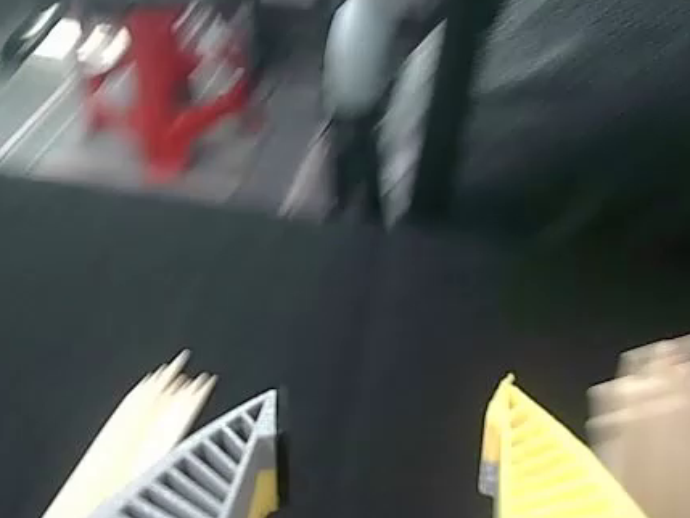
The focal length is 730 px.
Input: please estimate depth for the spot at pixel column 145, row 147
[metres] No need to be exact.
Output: 1.5
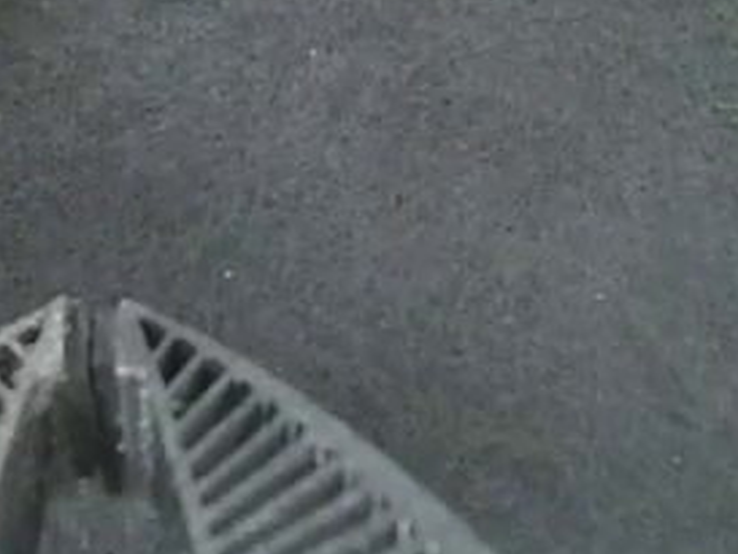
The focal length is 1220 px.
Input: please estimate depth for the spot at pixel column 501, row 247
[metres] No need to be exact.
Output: 0.2
